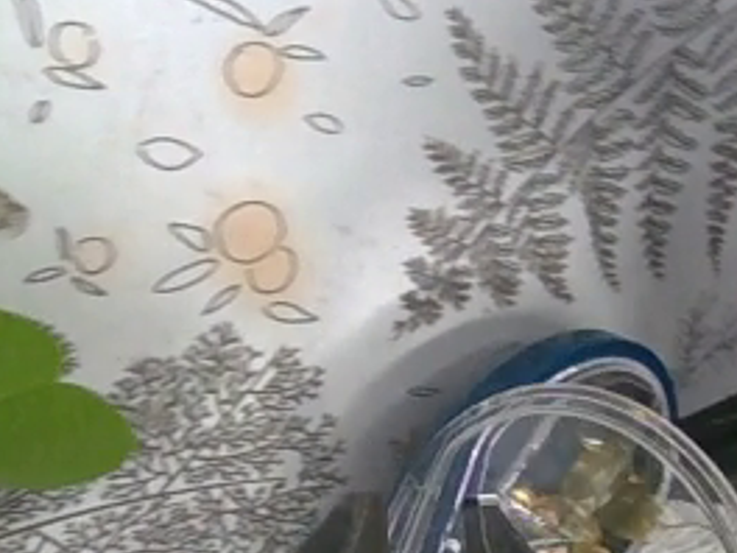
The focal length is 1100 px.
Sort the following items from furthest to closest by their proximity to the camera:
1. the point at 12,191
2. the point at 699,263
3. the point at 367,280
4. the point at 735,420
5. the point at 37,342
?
the point at 699,263, the point at 735,420, the point at 367,280, the point at 12,191, the point at 37,342

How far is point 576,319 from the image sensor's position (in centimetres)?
21.4

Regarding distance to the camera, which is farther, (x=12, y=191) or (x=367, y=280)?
(x=367, y=280)

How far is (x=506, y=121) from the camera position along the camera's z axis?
7.57 inches

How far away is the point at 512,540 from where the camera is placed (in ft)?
0.40

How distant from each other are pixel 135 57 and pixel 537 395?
0.299 feet

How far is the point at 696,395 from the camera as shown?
240 millimetres

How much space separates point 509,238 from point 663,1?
0.173 ft

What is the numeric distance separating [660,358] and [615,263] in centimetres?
2.7

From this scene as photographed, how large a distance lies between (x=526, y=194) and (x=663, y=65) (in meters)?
0.04

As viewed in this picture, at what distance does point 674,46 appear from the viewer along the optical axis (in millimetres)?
210

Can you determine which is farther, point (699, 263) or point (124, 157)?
point (699, 263)

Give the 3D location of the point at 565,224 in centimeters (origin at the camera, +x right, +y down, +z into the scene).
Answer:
(3.7, -0.9, 20.5)

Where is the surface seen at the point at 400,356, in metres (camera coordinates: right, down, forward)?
(0.006, 0.014, 0.192)

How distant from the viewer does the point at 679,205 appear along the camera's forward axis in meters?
0.22

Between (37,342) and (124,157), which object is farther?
(124,157)

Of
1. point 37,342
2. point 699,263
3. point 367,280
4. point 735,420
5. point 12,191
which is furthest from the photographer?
point 699,263

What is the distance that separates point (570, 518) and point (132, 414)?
0.288ft

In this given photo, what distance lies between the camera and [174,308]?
16.6 cm

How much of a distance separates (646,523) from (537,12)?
0.10 m

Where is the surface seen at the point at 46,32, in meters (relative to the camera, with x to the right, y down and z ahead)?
(-0.041, -0.031, 0.147)

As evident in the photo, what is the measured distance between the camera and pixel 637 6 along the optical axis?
202 mm

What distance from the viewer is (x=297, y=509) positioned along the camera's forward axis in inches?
7.40
